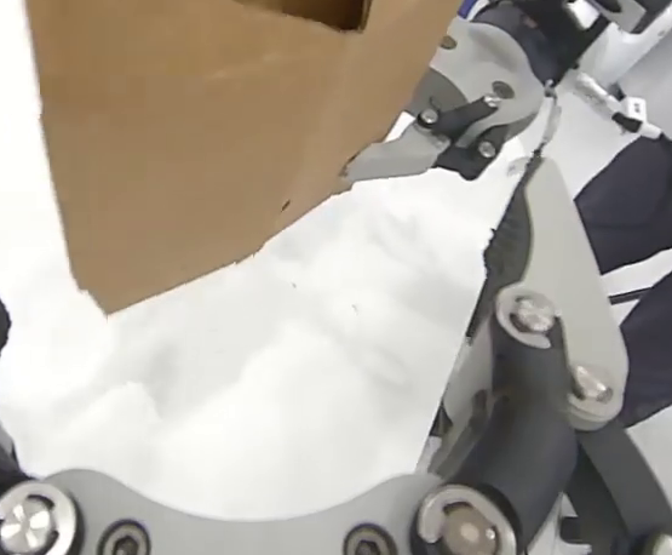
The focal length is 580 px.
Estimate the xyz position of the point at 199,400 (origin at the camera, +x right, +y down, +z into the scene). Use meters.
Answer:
(-0.087, 0.078, 0.383)

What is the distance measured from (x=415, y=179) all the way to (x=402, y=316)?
148 millimetres

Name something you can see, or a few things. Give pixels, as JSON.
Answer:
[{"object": "carton", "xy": [214, 74]}]

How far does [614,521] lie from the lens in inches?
3.46

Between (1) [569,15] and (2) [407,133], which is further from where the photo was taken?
(1) [569,15]

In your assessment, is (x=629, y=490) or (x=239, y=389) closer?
(x=629, y=490)

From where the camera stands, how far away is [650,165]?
2.816 ft

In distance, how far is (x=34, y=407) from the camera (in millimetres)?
325

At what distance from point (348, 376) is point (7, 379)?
23.3cm

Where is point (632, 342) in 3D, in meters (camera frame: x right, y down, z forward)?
(0.434, 0.089, 0.960)

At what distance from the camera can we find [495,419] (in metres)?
0.08

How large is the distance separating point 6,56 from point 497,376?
0.44 m

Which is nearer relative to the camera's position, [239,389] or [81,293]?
[81,293]

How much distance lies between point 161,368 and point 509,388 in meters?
0.32

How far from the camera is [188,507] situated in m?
0.36

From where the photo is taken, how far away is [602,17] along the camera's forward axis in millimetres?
301

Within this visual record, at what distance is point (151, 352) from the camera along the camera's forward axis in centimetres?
37.7

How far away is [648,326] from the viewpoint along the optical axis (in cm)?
93.8
